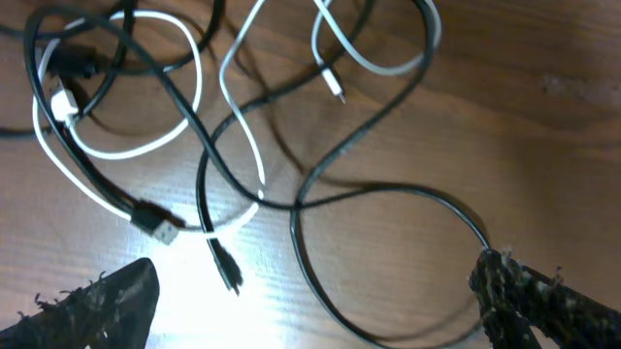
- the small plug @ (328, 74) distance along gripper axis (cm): 14.9
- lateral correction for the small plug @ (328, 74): right
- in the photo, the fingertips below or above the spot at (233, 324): above
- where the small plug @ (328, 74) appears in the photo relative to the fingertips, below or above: above
